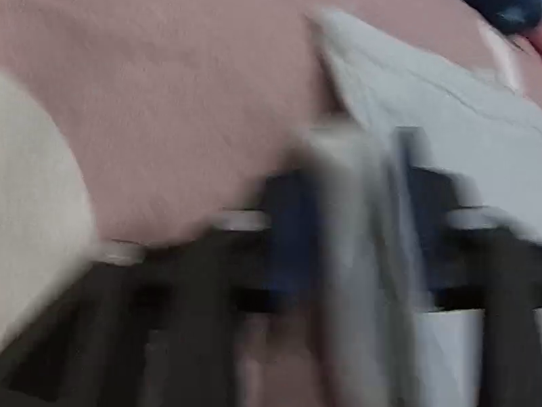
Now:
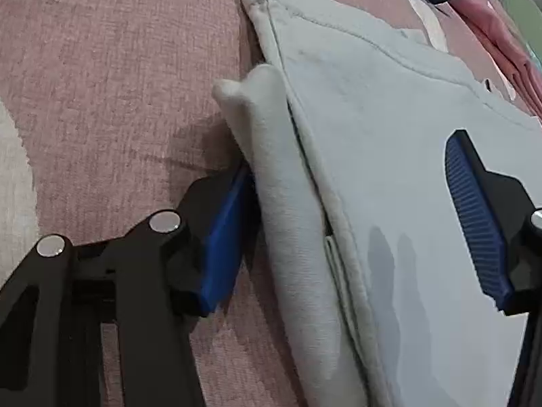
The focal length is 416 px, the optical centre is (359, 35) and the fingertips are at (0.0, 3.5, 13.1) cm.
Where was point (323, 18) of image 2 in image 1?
[400, 65]
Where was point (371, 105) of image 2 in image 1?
[442, 150]
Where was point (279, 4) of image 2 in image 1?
[359, 52]
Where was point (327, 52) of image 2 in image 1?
[403, 99]
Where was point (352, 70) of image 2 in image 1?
[425, 116]
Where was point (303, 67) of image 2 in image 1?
[378, 115]
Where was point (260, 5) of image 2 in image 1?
[340, 54]
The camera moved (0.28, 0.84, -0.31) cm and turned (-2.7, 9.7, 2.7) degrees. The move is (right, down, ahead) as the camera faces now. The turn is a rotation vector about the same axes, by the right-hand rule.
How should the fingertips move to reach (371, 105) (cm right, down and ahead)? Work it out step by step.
In image 1: (442, 150)
Lens distortion: too large to triangulate
Depth ≈ 16.4 cm
Right of the camera = (x - centre x) × depth / focal length = (371 - 359) × 16.4 / 416 = 0.5 cm
Down from the camera = (y - centre y) × depth / focal length = (105 - 35) × 16.4 / 416 = 2.8 cm
From the fingertips = (right, down, depth) - fingertips = (0.5, 2.8, 16.4) - (0.0, 3.5, 13.1) = (0.5, -0.7, 3.3) cm
Is that point where the fingertips would close? no
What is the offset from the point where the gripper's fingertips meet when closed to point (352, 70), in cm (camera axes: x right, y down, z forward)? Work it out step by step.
In image 1: (425, 116)
Lens distortion: too large to triangulate
Depth ≈ 16.7 cm
Right of the camera = (x - centre x) × depth / focal length = (352 - 359) × 16.7 / 416 = -0.3 cm
Down from the camera = (y - centre y) × depth / focal length = (70 - 35) × 16.7 / 416 = 1.4 cm
From the fingertips = (right, down, depth) - fingertips = (-0.3, 1.4, 16.7) - (0.0, 3.5, 13.1) = (-0.3, -2.1, 3.6) cm
Is that point where the fingertips would close? no
